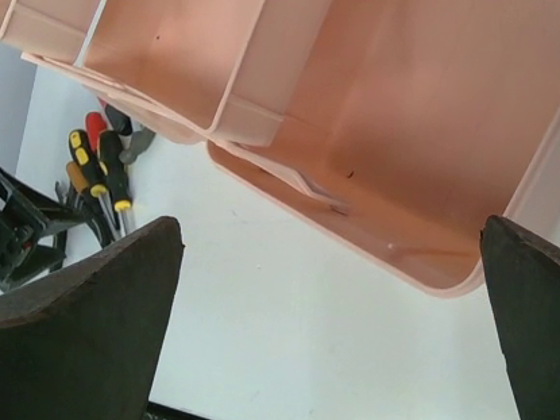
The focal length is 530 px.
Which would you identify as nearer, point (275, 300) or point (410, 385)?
point (410, 385)

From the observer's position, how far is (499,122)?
331 mm

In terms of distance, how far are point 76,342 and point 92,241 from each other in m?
0.597

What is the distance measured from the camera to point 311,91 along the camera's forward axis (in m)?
0.393

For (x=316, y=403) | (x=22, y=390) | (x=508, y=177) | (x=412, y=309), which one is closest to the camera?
(x=22, y=390)

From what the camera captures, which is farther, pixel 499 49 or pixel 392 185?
pixel 392 185

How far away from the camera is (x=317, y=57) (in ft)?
1.266

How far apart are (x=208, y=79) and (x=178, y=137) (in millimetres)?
66

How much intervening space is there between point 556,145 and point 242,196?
1.049 ft

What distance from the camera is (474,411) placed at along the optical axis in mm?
323

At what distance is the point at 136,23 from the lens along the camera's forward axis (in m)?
0.389

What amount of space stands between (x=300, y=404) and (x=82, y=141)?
43.1 centimetres

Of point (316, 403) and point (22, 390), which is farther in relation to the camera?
point (316, 403)

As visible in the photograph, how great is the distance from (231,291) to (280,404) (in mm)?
107

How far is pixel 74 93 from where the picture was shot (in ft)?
2.501

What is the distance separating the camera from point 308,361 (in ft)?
1.362

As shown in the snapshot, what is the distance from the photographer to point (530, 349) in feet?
0.361

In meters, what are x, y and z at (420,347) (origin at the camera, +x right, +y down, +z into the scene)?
(0.094, 0.092, 0.353)

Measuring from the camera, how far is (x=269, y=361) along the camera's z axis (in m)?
0.442

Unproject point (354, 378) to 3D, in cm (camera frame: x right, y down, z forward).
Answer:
(5.4, 12.1, 38.5)

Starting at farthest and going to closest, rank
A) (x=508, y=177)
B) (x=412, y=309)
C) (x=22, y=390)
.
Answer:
(x=412, y=309) → (x=508, y=177) → (x=22, y=390)

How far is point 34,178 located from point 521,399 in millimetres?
804

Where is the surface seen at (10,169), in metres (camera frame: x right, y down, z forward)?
(-0.430, -0.067, 0.887)
